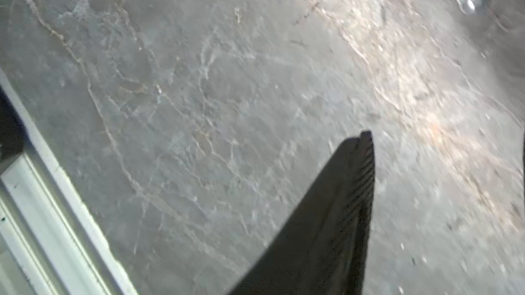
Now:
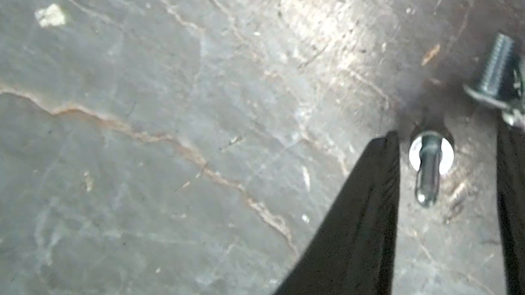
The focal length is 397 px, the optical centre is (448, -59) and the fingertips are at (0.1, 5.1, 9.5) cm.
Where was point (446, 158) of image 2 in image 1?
[482, 0]
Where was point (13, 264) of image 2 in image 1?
[184, 77]
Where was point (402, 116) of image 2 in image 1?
out of view
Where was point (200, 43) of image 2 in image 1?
out of view
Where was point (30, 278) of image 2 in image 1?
[193, 88]
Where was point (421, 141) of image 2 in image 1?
out of view
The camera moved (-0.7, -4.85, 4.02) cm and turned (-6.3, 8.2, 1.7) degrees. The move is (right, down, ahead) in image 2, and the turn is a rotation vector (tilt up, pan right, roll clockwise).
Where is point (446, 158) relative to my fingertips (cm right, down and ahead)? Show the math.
In image 1: (482, 0)
Lens distortion: small
Without the rotation = (482, 0) rotated by (6.3, -8.2, -1.7) degrees = (426, -44)
Parallax in y = -44 - 158 = -202 px
Pixels from centre = -44 - (-59) = 15 px
Depth = (focal length × move down - pixels from centre × move ahead) / parallax = (397 × (-4.85) - 15 × 4.02) / (-202) = (-1925.45 - 60.3) / (-202) = -1985.75 / (-202) = 9.8 cm
Right of the camera ≈ 0.0 cm
Down from the camera ≈ 5.0 cm
From the fingertips = (right, down, depth) - fingertips = (0.0, 5.0, 9.8) - (0.1, 5.1, 9.5) = (-0.1, -0.1, 0.3) cm
Between the fingers? yes
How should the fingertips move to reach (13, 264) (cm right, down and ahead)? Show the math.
In image 1: (184, 77)
Lens distortion: small
Without the rotation = (184, 77) rotated by (6.3, -8.2, -1.7) degrees = (108, 51)
Parallax in y = 51 - 264 = -213 px
Pixels from centre = 51 - (-59) = 110 px
Depth = (focal length × move down - pixels from centre × move ahead) / parallax = (397 × (-4.85) - 110 × 4.02) / (-213) = (-1925.45 - 442.2) / (-213) = -2367.65 / (-213) = 11.1 cm
Right of the camera ≈ -12.2 cm
Down from the camera ≈ 8.5 cm
From the fingertips = (right, down, depth) - fingertips = (-12.2, 8.5, 11.1) - (0.1, 5.1, 9.5) = (-12.3, 3.4, 1.6) cm
Between the fingers? no
